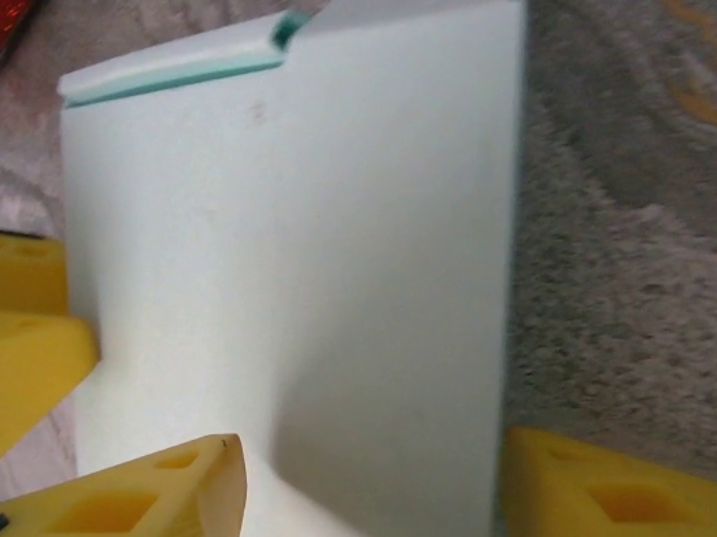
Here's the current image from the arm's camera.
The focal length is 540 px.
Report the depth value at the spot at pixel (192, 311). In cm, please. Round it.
12 cm
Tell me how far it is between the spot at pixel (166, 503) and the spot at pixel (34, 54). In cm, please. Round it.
30 cm
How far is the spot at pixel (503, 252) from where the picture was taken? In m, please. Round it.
0.07 m
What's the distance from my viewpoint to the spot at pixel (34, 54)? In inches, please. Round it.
11 in
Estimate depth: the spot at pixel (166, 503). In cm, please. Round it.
7 cm
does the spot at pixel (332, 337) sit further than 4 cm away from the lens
yes
